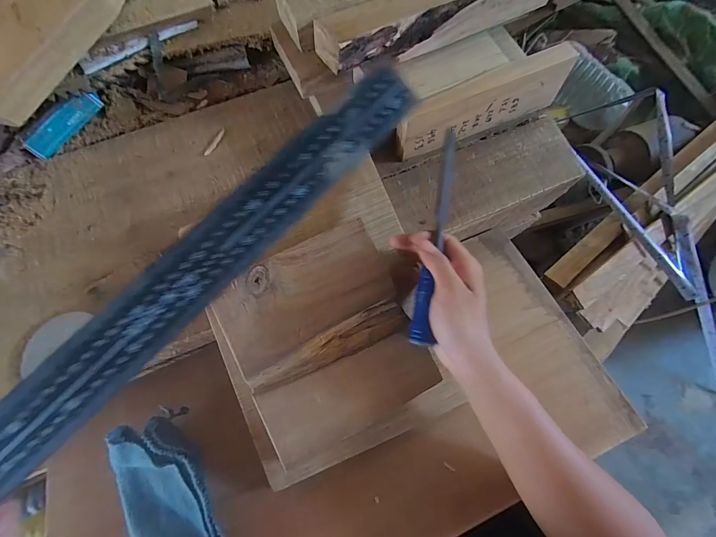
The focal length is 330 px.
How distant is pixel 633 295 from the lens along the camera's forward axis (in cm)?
70.1

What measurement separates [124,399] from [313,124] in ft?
1.336

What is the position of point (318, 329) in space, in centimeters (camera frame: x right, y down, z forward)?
(-4.0, 6.1, 33.4)

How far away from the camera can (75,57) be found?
1.280 feet

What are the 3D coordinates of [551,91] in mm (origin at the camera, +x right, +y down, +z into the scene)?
(253, -232, 438)

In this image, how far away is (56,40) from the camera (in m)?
0.372

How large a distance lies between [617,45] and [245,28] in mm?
1474

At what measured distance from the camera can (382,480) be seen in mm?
365

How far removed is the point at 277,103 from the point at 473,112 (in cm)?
26.7

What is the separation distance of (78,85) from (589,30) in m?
1.516

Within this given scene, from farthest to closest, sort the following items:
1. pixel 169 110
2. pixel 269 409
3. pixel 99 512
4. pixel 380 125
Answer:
pixel 169 110 > pixel 99 512 > pixel 269 409 > pixel 380 125

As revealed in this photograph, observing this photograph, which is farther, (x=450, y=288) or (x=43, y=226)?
(x=43, y=226)

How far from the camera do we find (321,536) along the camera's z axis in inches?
13.62

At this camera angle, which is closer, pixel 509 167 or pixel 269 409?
pixel 269 409

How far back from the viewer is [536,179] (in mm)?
434

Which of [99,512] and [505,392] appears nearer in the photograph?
[505,392]

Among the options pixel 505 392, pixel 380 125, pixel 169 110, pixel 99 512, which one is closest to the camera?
pixel 380 125

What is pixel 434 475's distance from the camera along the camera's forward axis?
359 mm

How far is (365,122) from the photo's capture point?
24.8 cm

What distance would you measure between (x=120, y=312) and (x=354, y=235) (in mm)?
208

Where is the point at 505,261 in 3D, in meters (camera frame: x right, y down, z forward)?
(0.208, -0.009, 0.473)

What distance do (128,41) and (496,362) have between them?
1.885 ft

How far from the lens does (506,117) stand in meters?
0.448
